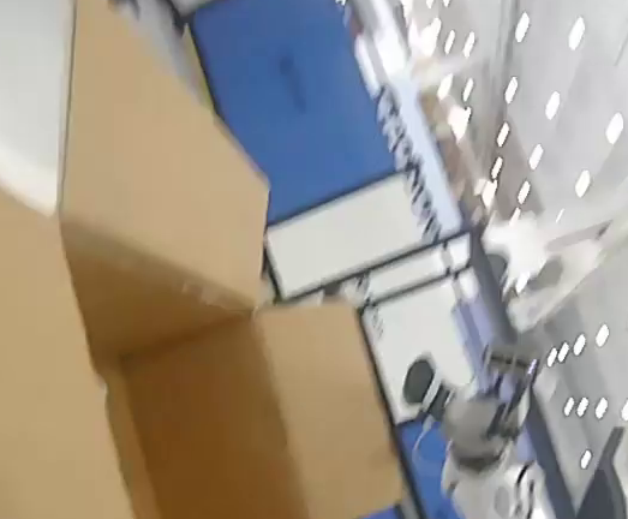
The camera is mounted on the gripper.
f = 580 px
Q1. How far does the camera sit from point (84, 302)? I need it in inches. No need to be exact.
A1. 16

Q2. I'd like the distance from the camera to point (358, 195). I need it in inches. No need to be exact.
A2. 142

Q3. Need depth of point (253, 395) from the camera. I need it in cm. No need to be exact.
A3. 55

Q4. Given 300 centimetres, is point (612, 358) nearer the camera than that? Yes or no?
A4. No.

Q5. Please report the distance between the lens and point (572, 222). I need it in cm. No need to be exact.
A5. 586

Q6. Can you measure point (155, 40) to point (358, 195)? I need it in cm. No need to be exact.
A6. 137

